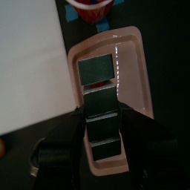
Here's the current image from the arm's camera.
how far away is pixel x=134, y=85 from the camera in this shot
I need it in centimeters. 26.1 centimeters
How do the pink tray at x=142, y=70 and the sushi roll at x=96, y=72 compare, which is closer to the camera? the sushi roll
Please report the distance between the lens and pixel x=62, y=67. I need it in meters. 0.267 meters
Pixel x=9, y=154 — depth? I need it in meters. 0.294 meters
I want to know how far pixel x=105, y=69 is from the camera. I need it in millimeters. 120 millimeters
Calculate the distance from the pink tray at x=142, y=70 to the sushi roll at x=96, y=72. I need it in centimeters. 16.9 centimeters
